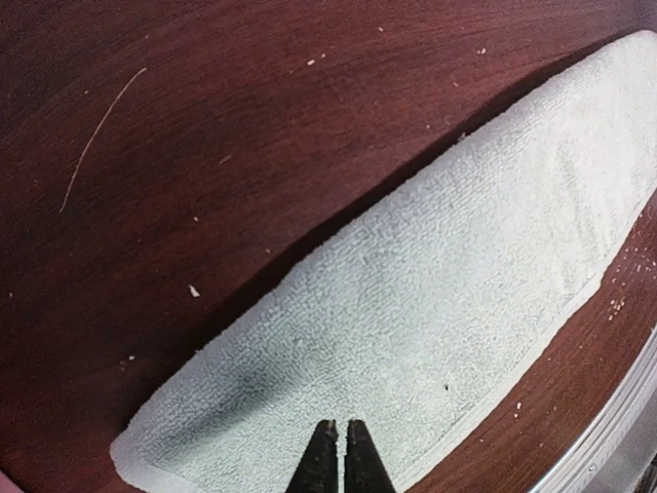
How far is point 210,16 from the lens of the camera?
3.71 inches

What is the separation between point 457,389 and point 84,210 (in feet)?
0.551

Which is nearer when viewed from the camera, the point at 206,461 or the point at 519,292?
the point at 206,461

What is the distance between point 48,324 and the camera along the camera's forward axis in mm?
90

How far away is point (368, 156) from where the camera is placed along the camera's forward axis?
122 millimetres

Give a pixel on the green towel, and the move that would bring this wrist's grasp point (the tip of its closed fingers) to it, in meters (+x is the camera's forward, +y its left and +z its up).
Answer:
(431, 298), offset (0.039, -0.036, 0.037)

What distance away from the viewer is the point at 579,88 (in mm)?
151

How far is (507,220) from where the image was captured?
14.1 centimetres

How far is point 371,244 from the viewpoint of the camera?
4.65 inches

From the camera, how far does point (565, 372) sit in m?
0.195

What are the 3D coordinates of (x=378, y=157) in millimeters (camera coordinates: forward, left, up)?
(123, -15, 37)

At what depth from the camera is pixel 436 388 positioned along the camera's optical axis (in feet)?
0.465

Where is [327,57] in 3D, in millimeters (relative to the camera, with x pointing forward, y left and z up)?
(111, 3, 72)

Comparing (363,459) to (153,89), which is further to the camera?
(153,89)

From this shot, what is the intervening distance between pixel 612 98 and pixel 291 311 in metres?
0.245

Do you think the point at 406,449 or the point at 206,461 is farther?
the point at 406,449

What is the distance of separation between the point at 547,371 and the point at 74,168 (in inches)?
10.29

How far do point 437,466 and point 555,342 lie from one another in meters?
0.105
